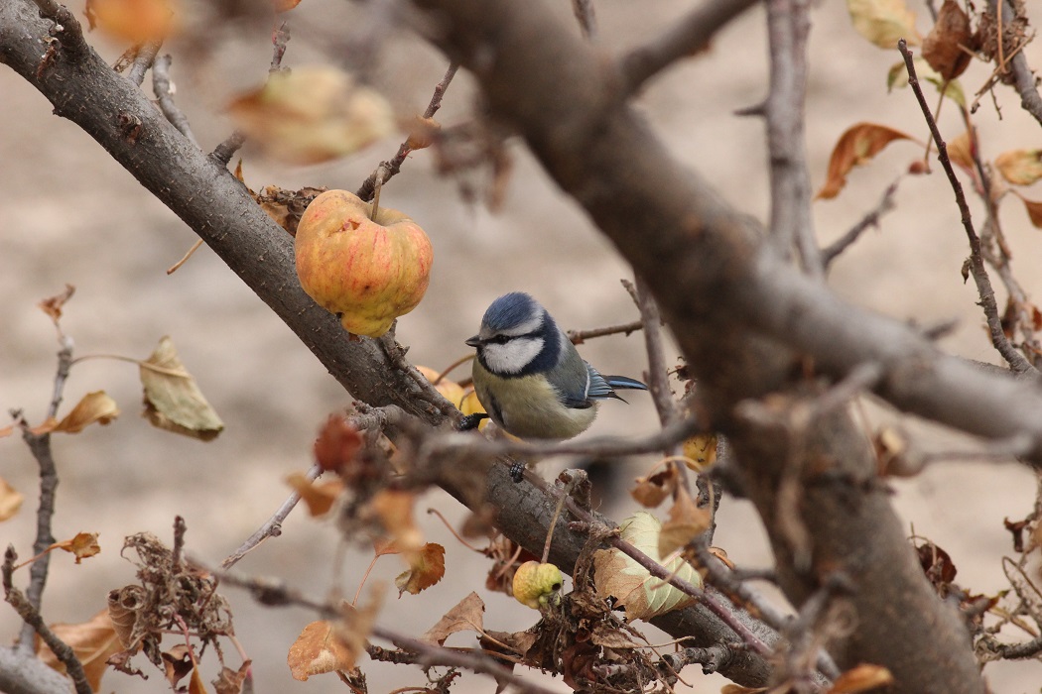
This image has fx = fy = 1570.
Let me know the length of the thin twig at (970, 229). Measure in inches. Roughly 7.5 in
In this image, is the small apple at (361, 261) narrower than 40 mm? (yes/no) No
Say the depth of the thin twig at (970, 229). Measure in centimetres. Roughly 85.9 cm
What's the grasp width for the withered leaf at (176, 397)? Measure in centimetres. Roughly 3.6 cm
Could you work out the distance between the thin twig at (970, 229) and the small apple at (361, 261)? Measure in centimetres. Roughly 33.2 cm
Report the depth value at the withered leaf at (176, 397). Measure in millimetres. Roughly 950 mm
